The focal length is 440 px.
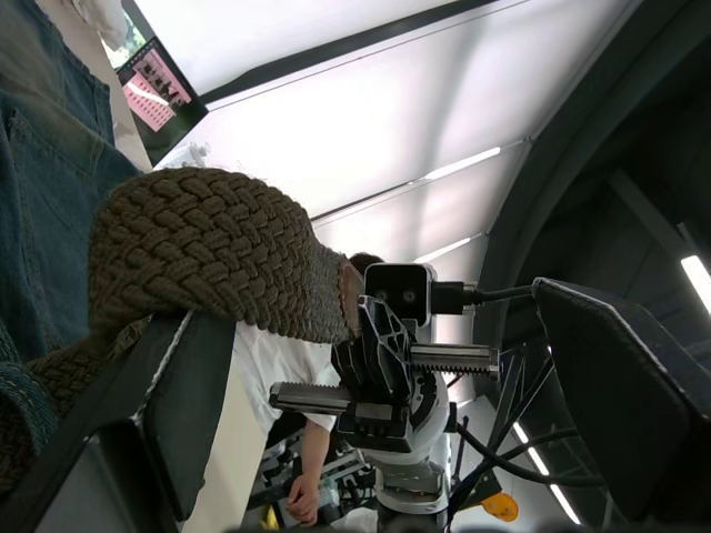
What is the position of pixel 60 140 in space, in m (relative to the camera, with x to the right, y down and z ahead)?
(-0.236, -0.101, 0.347)

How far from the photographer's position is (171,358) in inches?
2.56

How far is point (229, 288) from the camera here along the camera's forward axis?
0.077 m

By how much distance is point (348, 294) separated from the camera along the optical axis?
0.150m

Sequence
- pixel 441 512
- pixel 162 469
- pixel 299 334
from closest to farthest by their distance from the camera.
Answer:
pixel 162 469 → pixel 299 334 → pixel 441 512

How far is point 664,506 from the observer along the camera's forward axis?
2.55 inches

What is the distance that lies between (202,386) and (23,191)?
0.284m

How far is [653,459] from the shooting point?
0.213 feet

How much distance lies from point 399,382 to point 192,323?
0.486ft

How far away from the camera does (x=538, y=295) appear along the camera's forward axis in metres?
0.107

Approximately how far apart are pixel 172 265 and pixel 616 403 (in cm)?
7.8

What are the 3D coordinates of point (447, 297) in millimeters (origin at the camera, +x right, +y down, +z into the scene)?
(56, 18, 265)

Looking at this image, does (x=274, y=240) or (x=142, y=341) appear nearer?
(x=142, y=341)

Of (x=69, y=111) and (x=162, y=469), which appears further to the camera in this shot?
(x=69, y=111)

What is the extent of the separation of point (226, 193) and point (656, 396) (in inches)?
3.10

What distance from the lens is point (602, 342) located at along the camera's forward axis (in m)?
0.076

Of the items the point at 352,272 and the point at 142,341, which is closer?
the point at 142,341

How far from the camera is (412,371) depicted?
223 mm

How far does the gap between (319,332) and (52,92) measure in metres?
0.408

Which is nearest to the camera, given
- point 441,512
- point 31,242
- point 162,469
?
point 162,469

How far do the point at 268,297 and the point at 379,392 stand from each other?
0.132 m

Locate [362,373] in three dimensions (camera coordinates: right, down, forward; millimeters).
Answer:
(3, 47, 194)

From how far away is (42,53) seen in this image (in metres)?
0.400
